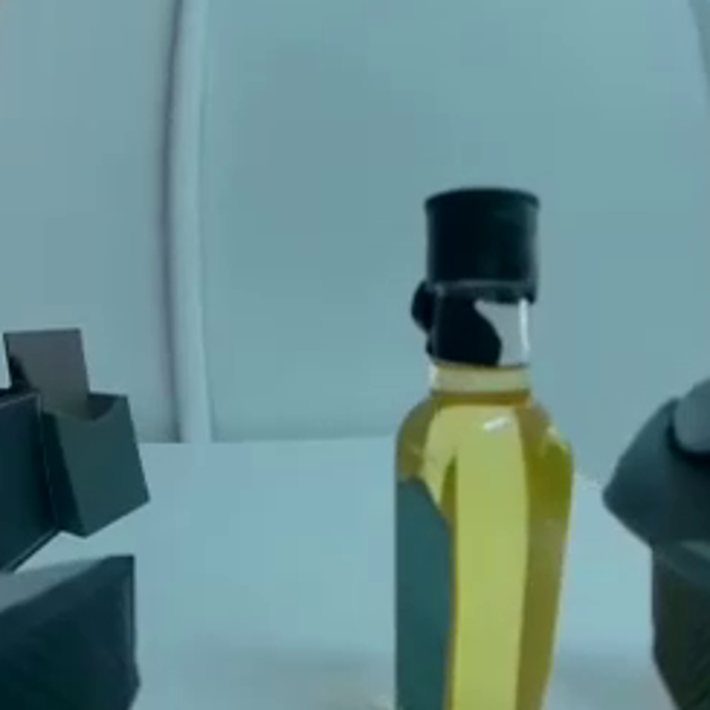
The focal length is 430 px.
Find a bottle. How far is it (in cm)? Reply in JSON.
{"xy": [479, 462], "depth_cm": 10.6}
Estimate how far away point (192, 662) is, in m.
0.18
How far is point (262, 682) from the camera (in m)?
0.17
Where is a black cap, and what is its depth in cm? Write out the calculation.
Position in the image: (479, 230)
Opposite edges: (430, 244), (534, 244)
Size in pixels = 534 − 430 = 104 px
Physical size ≈ 2.8 cm
Distance from the camera = focal length × physical size / size in pixels = 430 × 2.8 / 104 = 11.6 cm
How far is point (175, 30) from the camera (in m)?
0.51
